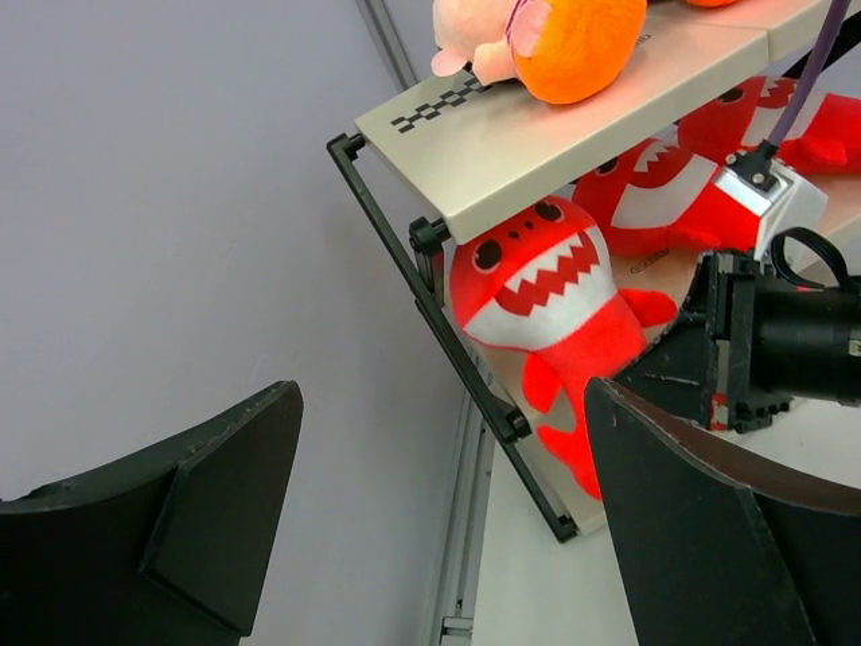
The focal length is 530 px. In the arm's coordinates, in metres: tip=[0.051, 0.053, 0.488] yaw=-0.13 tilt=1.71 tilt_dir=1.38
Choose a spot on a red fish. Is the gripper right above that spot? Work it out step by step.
Red fish: pixel (653, 201)
Where the gripper would land: (493, 477)
Gap right in the picture ≈ 0.126 m
Gap up in the picture ≈ 0.310 m
Picture right, in the arm's axes = (cos(yaw), sin(yaw)) = (cos(-0.13), sin(-0.13)) = (0.992, -0.130)
Picture up, in the arm's axes = (-sin(yaw), cos(yaw)) = (0.130, 0.992)
Move = gap right × picture right + gap up × picture up = 0.126 × (0.992, -0.130) + 0.310 × (0.130, 0.992) = (0.165, 0.291) m
Target = tip + move = (0.051, 0.053) + (0.165, 0.291) = (0.216, 0.344) m
Distance to move = √(0.165² + 0.291²) = 0.335 m
Lined up (within 0.02 m)? 0.335 ≥ 0.02, so no
